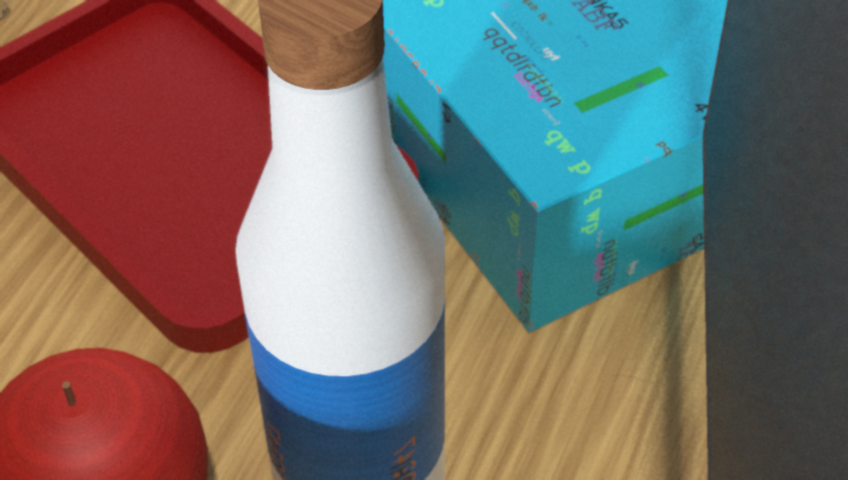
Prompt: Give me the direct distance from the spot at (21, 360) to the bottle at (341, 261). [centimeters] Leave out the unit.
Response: 22

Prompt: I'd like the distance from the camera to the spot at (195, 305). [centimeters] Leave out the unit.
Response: 59

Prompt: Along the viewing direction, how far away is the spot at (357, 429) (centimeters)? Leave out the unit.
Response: 46

